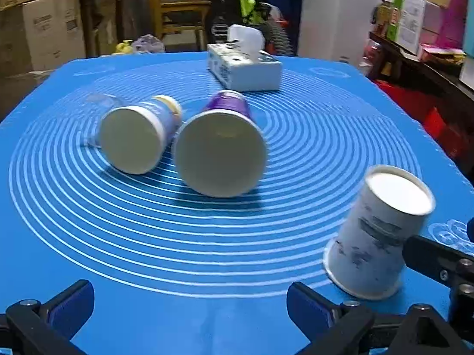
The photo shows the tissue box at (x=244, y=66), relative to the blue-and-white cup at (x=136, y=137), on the right.
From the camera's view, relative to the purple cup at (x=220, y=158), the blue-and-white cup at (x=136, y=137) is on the left.
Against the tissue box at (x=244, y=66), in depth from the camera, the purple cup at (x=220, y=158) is closer.
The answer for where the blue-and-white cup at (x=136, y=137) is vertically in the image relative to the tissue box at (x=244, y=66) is down.
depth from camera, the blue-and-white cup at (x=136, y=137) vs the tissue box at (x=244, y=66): closer
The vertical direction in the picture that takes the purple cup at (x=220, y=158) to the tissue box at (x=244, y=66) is up.
